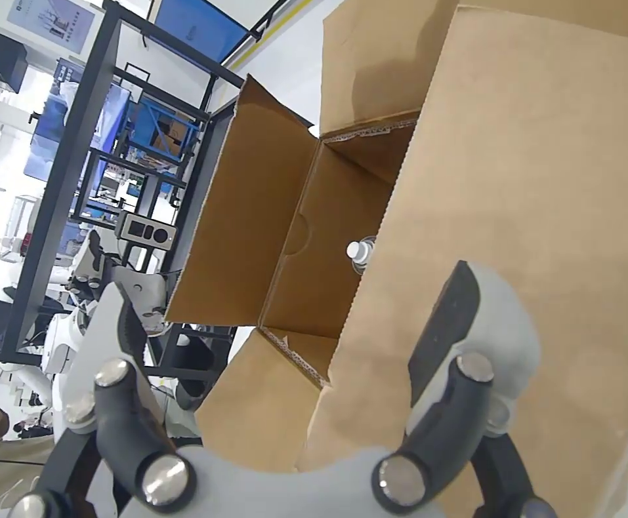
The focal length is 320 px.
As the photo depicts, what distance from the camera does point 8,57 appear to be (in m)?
2.339

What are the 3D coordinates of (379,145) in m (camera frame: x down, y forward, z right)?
(-0.115, 0.325, 0.066)

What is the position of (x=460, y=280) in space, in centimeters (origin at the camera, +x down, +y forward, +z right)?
(0.7, 9.5, 4.3)

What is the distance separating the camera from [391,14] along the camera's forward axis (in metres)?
0.259

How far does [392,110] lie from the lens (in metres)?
0.272

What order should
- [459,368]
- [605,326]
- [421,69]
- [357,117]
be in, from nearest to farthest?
[459,368], [605,326], [421,69], [357,117]

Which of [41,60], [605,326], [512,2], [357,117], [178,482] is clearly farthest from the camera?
[41,60]

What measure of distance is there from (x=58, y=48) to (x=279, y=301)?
11.428ft

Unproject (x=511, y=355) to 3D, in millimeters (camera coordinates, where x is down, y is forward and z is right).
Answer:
(24, 78, 48)

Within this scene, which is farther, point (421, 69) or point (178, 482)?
point (421, 69)

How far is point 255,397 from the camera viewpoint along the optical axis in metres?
0.307

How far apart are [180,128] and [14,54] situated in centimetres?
152.0

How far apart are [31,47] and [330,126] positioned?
3.639 meters

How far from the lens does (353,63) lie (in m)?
0.305

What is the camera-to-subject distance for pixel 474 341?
0.079m

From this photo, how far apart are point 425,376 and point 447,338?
0.038 feet

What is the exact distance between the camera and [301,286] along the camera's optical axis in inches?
15.62

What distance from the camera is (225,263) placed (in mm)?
340

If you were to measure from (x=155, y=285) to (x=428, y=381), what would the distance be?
30.5cm

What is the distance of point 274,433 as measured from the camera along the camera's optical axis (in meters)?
0.272

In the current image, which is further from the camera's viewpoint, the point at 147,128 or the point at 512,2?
the point at 147,128

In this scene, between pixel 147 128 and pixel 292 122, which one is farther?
pixel 147 128

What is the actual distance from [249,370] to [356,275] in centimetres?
18.8
